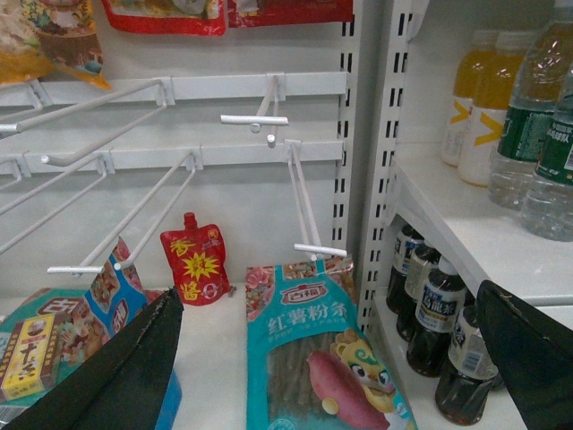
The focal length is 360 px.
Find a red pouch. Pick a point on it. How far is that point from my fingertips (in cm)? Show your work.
Where the fingertips would meet: at (325, 305), depth ~ 10.0 cm
Red pouch: at (193, 250), depth ~ 59.5 cm
Ahead = object depth - fingertip depth = 59.5 - 10.0 = 49.5 cm
Right of the fingertips ~ -17.4 cm
Down from the fingertips ~ 2.1 cm
Distance = sqrt(ahead**2 + right**2 + down**2) = sqrt(49.5**2 + (-17.4)**2 + 2.1**2) = 52.5 cm
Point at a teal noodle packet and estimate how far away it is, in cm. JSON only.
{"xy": [317, 376], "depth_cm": 45.1}
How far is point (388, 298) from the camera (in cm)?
70.1
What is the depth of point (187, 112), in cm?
52.1
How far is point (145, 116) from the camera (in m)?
0.508
